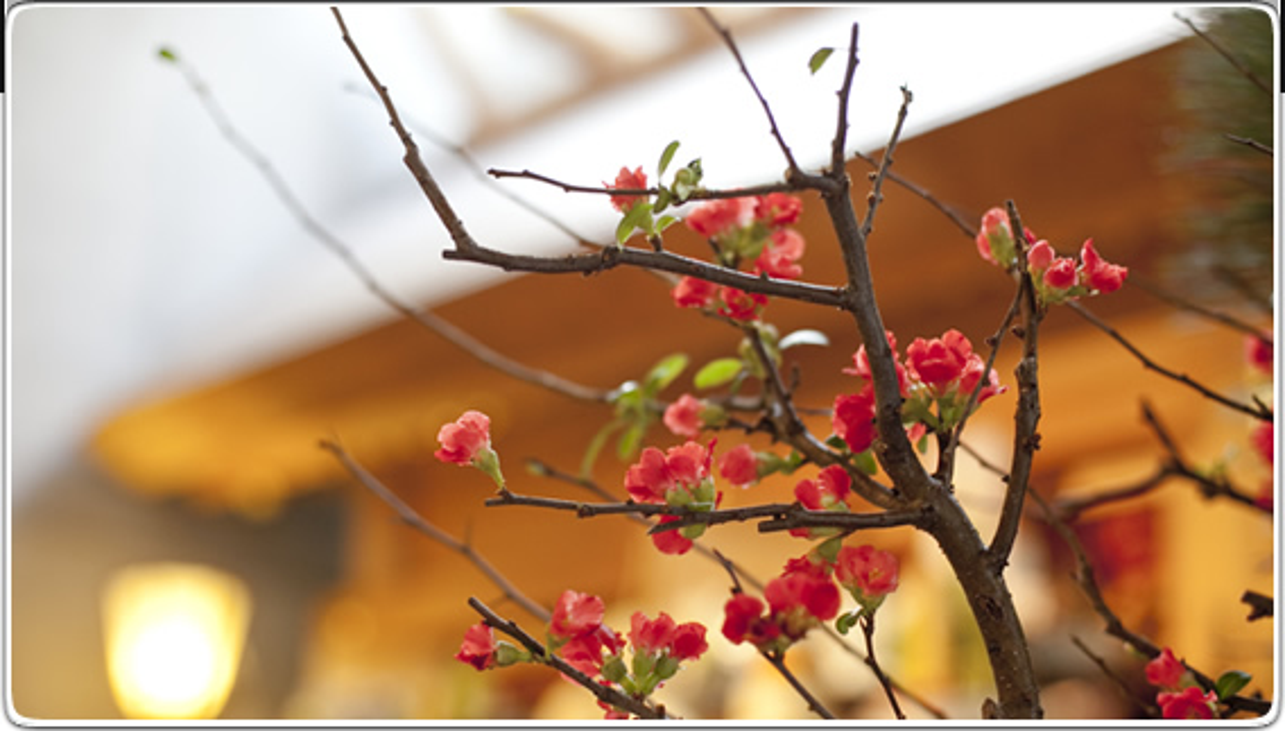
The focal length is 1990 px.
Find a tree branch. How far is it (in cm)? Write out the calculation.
Position in the image: (1023, 410)
Endpoints: (1001, 569), (1014, 207)
Size in the image = √((1014 - 1001)² + (569 - 207)²) = 362 px
Real size ≈ 13.8 cm
Distance = focal length · real size / size in the image = 1990 · 13.8 / 362 = 75.9 cm
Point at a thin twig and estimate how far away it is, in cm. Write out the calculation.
Position in the image: (360, 268)
Endpoints: (175, 59), (605, 399)
Size in the image = √((605 - 175)² + (399 - 59)²) = 548 px
Real size ≈ 30.1 cm
Distance = focal length · real size / size in the image = 1990 · 30.1 / 548 = 109.3 cm
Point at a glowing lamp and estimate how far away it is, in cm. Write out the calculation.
Position in the image: (173, 639)
Endpoints: (164, 718), (184, 564)
Size in the image = √((184 - 164)² + (718 - 564)²) = 155 px
Real size ≈ 30.8 cm
Distance = focal length · real size / size in the image = 1990 · 30.8 / 155 = 395.4 cm
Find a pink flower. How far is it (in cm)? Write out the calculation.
Position in the image: (668, 471)
Endpoints: (625, 487), (711, 456)
Size in the image = √((711 - 625)² + (487 - 456)²) = 91 px
Real size ≈ 3.6 cm
Distance = focal length · real size / size in the image = 1990 · 3.6 / 91 = 78.7 cm
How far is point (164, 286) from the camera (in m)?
4.28
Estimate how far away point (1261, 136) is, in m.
0.89
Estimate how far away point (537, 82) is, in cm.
391.2
